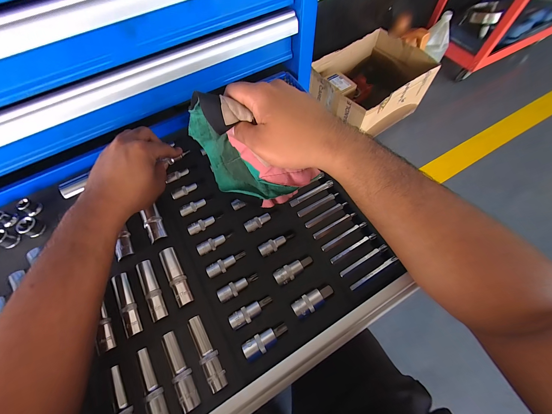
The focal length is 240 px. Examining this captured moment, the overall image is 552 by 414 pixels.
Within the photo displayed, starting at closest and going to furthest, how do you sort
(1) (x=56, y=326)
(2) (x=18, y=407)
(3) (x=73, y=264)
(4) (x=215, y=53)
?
(2) (x=18, y=407)
(1) (x=56, y=326)
(3) (x=73, y=264)
(4) (x=215, y=53)

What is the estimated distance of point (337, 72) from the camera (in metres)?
1.06

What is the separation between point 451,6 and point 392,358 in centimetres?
151.5

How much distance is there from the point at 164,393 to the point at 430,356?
785 millimetres

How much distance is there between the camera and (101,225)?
0.823 feet

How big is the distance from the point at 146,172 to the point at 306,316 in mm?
259

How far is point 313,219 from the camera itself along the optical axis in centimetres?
32.5

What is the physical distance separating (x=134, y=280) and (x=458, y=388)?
2.957 feet

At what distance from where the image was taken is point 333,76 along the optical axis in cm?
103.3

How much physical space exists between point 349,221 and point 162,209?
26.7cm

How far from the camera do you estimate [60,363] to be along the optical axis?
19.7 centimetres

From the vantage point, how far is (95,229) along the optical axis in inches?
9.68

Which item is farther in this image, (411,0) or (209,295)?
(411,0)

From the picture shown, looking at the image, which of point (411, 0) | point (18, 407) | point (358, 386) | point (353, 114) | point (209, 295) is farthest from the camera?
point (411, 0)

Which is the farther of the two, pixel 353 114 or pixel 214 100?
pixel 353 114

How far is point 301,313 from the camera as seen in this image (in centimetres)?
27.2

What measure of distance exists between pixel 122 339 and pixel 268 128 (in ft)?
0.92

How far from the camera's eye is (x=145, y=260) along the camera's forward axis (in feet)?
1.01

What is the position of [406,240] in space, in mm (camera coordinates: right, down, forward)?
(120, 31, 218)

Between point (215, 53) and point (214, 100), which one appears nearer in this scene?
point (214, 100)

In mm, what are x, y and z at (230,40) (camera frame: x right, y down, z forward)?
(-70, -254, 359)

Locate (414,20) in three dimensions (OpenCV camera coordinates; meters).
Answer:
(0.725, -0.978, 1.233)

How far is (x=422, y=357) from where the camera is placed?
28.49 inches
